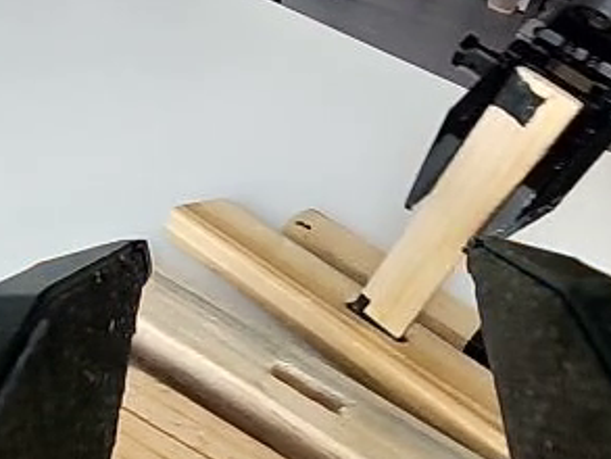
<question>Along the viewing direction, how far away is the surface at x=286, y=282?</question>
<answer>27.3 cm</answer>
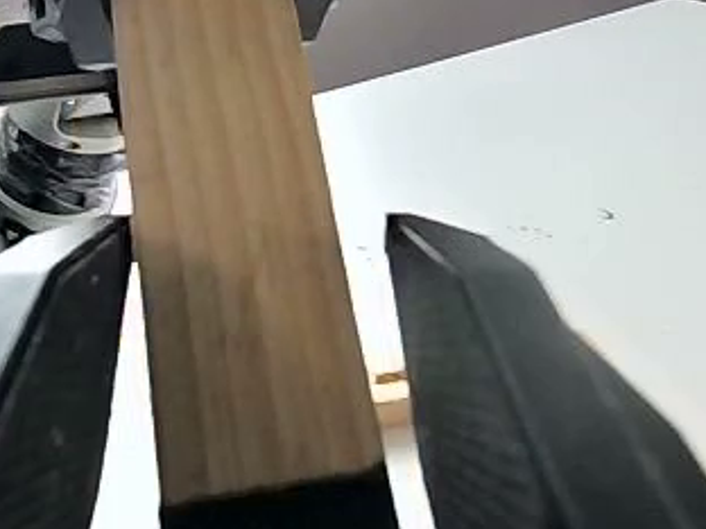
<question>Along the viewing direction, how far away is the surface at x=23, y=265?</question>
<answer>7.4 cm</answer>
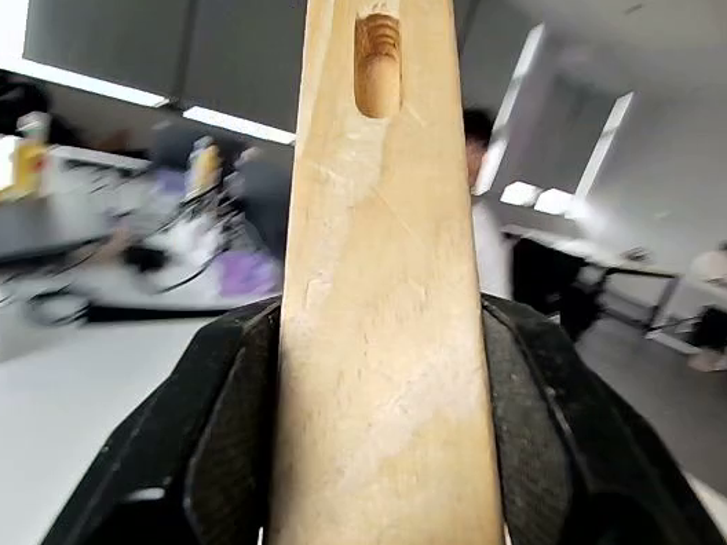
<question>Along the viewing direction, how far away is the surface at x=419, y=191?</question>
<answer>8.8 cm</answer>
